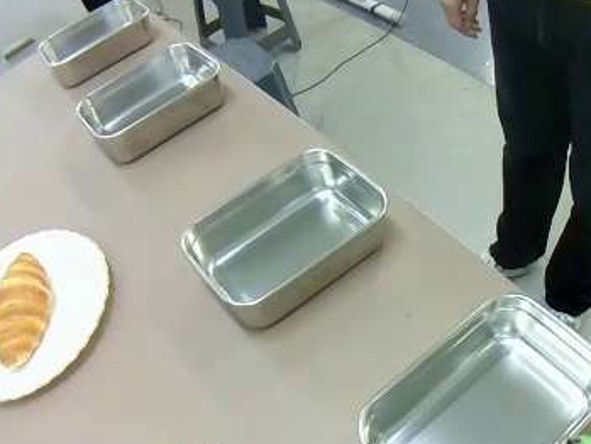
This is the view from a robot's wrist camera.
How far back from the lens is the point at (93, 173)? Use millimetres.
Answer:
About 784mm.
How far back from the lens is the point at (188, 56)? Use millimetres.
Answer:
About 847mm.
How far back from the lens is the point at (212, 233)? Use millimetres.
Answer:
About 620mm.
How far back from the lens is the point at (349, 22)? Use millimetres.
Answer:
About 2621mm.
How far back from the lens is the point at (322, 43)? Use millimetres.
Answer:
About 2562mm.
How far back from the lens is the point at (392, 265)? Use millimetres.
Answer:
About 590mm.
